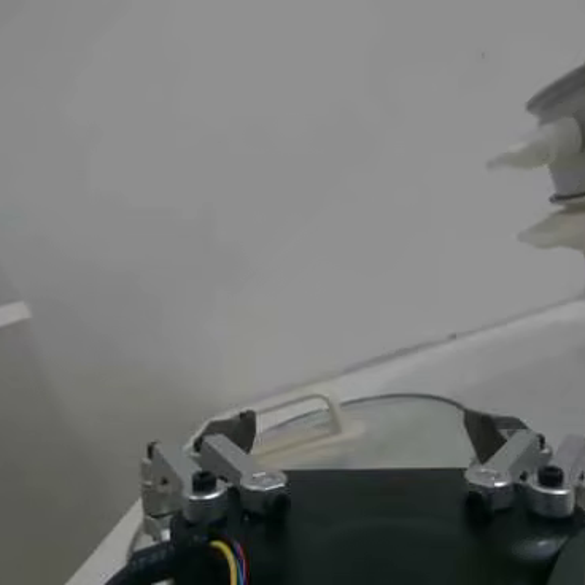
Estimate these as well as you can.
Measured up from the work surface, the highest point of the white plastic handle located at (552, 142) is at 0.194m.
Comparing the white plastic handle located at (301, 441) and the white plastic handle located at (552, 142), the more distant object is the white plastic handle located at (301, 441).
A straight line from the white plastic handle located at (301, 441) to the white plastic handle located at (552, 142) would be 0.290m long.
